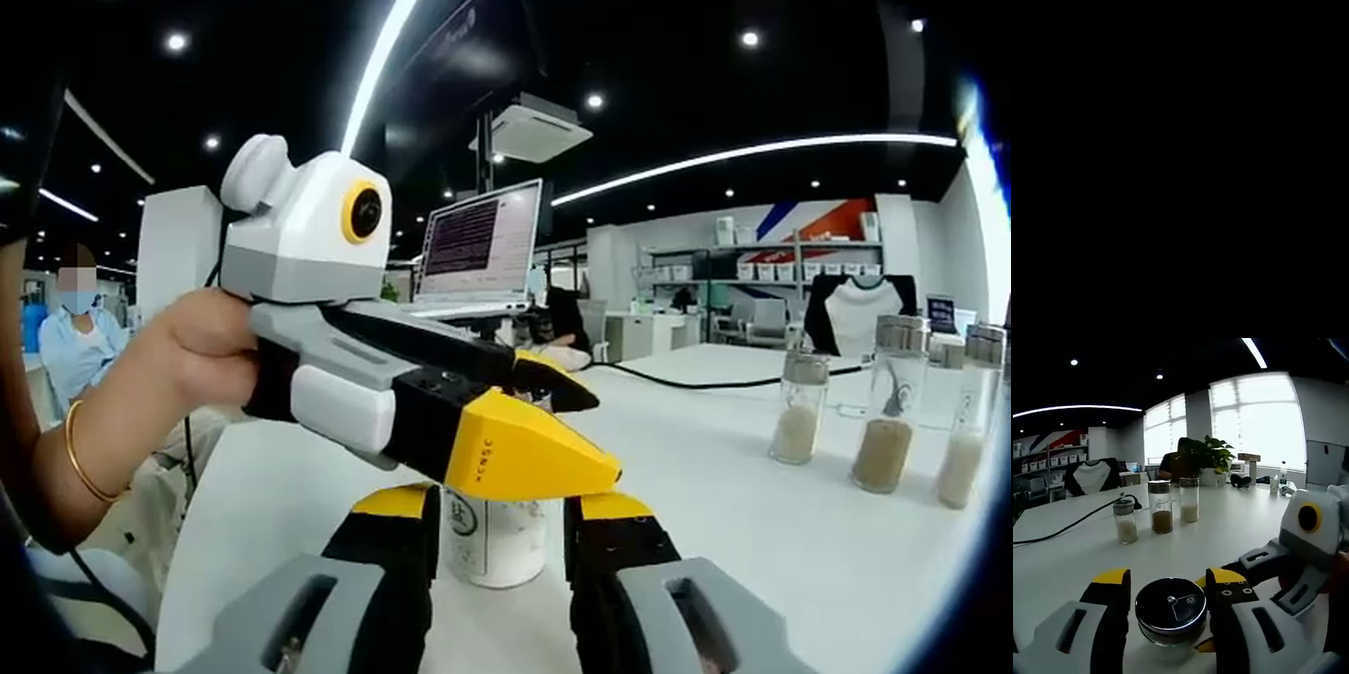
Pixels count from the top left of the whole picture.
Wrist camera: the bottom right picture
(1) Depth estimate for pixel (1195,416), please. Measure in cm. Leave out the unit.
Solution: 269.7
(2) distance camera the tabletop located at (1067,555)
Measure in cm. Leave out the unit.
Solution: 22.9
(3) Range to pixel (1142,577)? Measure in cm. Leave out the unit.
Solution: 20.5
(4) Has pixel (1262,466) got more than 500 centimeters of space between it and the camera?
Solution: No.
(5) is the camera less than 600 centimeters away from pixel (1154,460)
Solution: Yes.
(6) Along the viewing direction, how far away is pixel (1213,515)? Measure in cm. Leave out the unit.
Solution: 46.4
